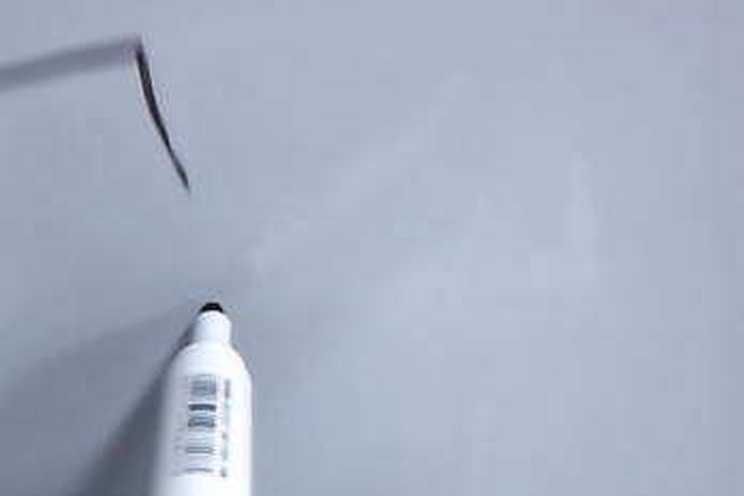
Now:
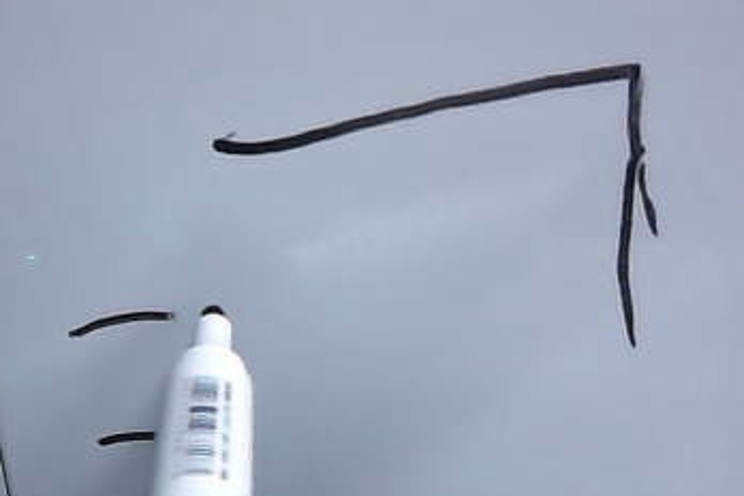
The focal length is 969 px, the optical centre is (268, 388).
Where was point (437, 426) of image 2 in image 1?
[54, 372]
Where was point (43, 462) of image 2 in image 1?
out of view
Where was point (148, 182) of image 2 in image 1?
out of view
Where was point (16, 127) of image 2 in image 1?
out of view
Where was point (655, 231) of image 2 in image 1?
[186, 191]
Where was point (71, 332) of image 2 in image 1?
out of view
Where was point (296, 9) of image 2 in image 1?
out of view
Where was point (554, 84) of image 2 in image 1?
[75, 61]
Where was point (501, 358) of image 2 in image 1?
[91, 308]
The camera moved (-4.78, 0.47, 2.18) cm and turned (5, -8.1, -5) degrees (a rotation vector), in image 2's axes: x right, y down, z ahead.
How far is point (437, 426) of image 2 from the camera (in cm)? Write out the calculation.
Same point in image 1: (54, 372)
Lens distortion: small
With the camera's turn undone = (54, 372) rotated by (-5, 8.1, 5) degrees = (192, 444)
Shift in x = 192 − 437 = -245 px
Pixels from centre = 192 − 268 = -76 px
Depth = (focal length × move right − pixels from centre × move ahead) / shift = (969 × (-4.78) − (-76) × 2.18) / (-245) = (-4631.82 − (-165.68)) / (-245) = -4466.14 / (-245) = 18.2 cm
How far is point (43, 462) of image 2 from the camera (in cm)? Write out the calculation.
Same point in image 1: out of view, so can't triangulate
Estimated depth ≈ 23.6 cm
